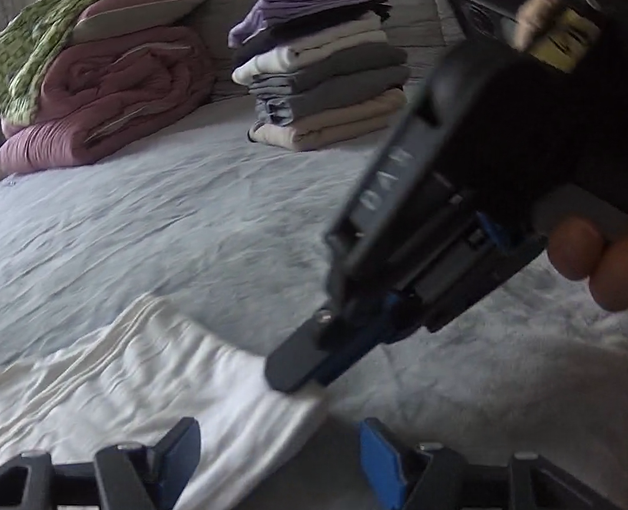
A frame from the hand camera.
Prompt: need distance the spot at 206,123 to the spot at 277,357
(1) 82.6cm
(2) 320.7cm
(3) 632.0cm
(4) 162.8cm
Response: 1

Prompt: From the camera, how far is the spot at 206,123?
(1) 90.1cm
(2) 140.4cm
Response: 1

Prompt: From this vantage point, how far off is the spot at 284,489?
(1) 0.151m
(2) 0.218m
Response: 1

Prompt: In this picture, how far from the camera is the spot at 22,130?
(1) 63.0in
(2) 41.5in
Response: 2

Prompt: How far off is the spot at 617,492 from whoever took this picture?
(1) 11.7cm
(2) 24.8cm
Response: 1

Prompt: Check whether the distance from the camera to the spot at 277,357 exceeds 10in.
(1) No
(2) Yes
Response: 1

